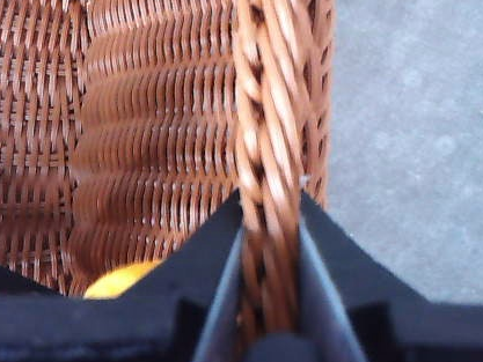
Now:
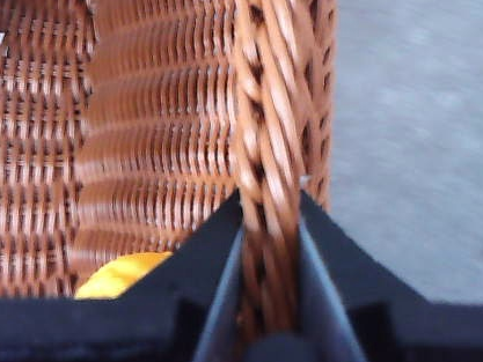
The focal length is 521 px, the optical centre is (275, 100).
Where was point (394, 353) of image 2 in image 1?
on the gripper
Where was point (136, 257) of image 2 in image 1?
hidden
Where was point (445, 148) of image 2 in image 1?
[443, 194]
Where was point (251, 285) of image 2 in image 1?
moved
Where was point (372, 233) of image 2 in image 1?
hidden
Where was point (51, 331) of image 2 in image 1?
on the gripper
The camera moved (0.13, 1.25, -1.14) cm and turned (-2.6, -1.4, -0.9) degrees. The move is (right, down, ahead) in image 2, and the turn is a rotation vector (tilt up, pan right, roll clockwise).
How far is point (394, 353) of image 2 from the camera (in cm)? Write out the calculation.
Same point in image 1: it moves with the camera, so can't triangulate
Depth by eye ≈ 6.0 cm
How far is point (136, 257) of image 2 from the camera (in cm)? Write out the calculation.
Same point in image 1: hidden, so can't triangulate
Depth by eye ≈ 21.0 cm
